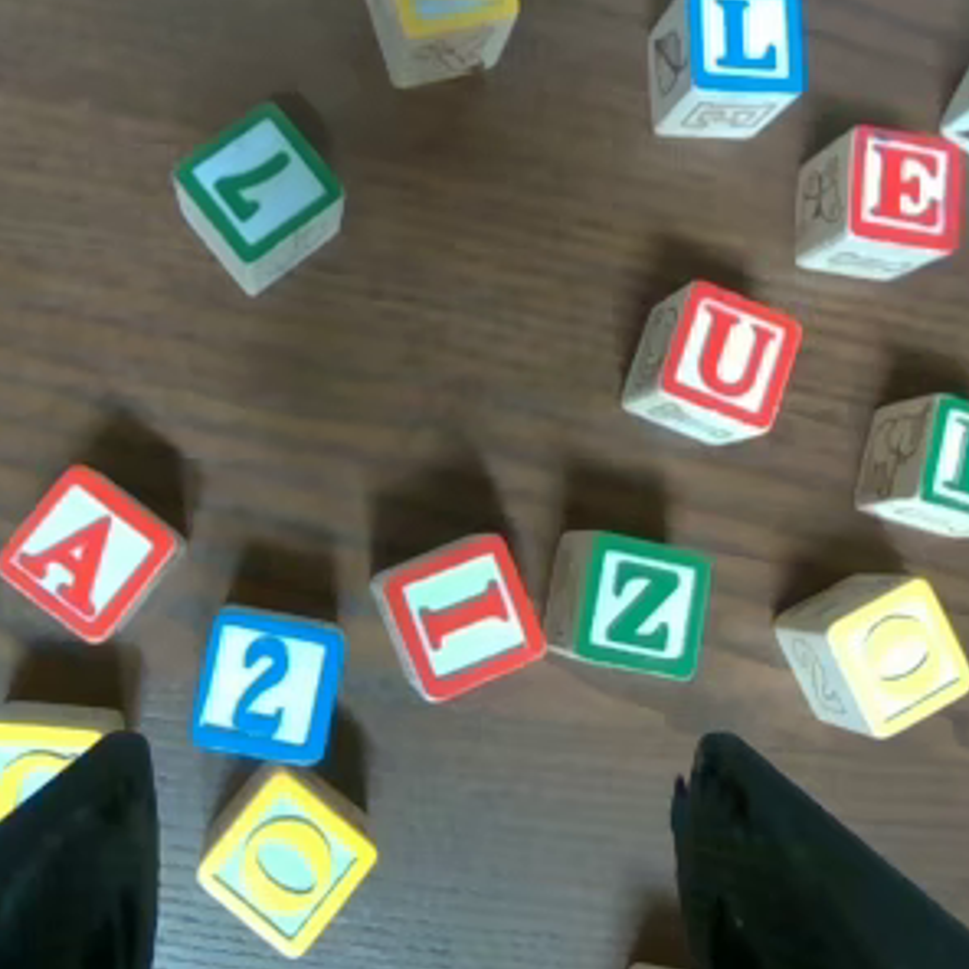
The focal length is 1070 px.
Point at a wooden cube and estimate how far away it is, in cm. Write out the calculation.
Position in the image: (872, 646)
Edges: (805, 689), (946, 619)
Apparent size = sqrt((946 - 805)**2 + (689 - 619)**2) = 157 px
Actual size ~ 3.8 cm
Distance from the camera = focal length * actual size / apparent size = 1070 * 3.8 / 157 = 25.9 cm
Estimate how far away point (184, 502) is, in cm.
26.6
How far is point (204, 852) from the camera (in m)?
0.232
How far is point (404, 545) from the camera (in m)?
0.272
